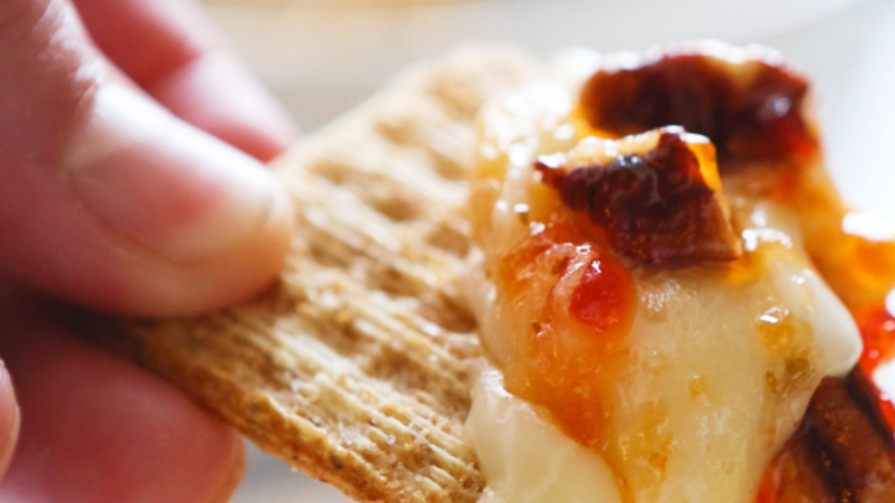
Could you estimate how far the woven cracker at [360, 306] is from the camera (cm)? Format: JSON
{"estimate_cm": 20.7}

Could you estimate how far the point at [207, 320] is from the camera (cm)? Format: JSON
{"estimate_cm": 20.9}

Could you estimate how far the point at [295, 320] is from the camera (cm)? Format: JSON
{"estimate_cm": 20.8}

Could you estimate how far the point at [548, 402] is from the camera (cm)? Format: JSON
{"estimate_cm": 19.3}

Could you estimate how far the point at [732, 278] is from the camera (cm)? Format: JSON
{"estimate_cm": 19.4}

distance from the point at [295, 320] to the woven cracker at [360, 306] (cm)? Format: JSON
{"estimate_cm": 0.5}

